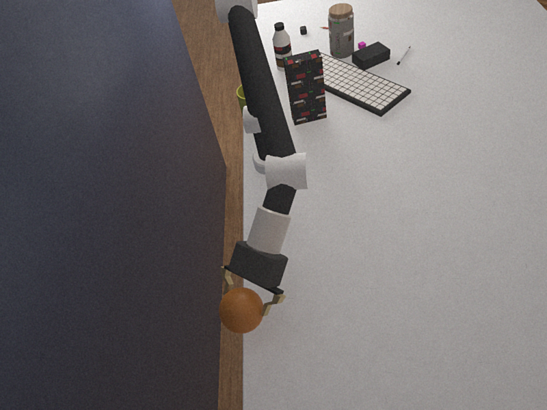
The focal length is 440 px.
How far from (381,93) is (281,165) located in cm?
61.0

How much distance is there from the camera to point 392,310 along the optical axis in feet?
2.708

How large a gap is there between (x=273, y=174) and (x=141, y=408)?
2.057 ft

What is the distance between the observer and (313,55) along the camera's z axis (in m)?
1.074

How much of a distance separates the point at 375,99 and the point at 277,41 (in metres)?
0.350

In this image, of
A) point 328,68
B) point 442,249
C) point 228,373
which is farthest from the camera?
point 228,373

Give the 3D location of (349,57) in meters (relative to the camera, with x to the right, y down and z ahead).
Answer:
(0.239, -0.465, 1.382)

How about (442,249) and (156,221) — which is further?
(156,221)

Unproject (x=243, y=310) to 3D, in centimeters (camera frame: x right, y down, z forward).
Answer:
(-5.0, 17.9, 74.5)

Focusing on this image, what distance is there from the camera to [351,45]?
1356mm

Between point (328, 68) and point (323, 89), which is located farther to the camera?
point (328, 68)

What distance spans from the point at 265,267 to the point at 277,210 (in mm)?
97

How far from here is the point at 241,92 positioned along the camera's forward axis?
1217mm

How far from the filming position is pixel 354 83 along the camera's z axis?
4.150 ft

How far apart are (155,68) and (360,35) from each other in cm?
67.6

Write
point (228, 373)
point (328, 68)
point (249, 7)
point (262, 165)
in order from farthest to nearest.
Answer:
point (228, 373)
point (328, 68)
point (262, 165)
point (249, 7)

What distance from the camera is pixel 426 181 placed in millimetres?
1013

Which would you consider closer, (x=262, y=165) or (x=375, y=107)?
(x=262, y=165)

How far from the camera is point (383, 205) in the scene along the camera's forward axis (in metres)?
0.987

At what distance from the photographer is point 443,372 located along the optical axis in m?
0.742

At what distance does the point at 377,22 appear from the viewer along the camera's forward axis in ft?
4.890

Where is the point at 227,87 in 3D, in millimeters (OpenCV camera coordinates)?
(-300, -762, 2862)

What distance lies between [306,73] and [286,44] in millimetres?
276
